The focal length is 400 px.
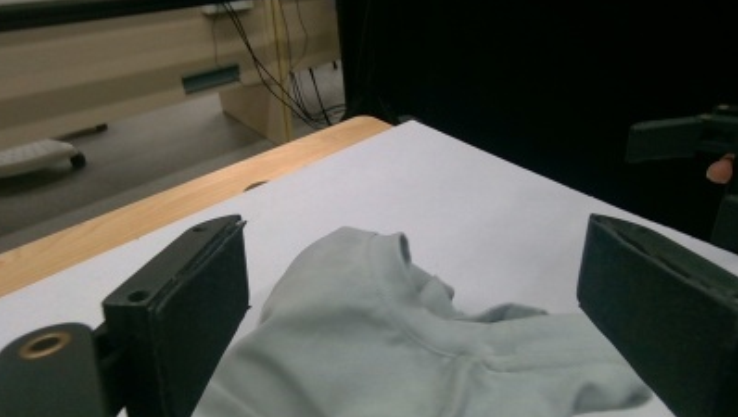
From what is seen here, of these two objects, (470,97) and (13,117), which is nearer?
(470,97)

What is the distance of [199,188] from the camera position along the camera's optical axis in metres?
0.492

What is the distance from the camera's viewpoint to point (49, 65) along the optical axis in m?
1.089

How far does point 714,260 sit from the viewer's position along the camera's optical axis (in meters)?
0.358

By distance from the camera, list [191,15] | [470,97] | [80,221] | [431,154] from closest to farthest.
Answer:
[431,154]
[470,97]
[191,15]
[80,221]

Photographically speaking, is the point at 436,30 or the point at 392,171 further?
the point at 436,30

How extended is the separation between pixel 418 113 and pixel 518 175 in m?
0.750

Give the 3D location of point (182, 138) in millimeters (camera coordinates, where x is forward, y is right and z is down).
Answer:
(1825, -846, -320)

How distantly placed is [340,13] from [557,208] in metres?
1.061

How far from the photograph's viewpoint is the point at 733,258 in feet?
1.178

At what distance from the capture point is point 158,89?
4.266ft

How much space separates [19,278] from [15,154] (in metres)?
1.488

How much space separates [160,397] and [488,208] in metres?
0.399

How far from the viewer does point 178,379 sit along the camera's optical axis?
0.068 m

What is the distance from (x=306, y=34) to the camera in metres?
1.523

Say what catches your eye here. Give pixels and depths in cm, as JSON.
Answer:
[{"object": "cloth", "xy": [412, 351], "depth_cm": 20.8}]

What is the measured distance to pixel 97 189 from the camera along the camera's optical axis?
4.916 ft

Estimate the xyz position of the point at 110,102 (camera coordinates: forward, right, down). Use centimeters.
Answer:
(122.8, -79.3, -32.4)
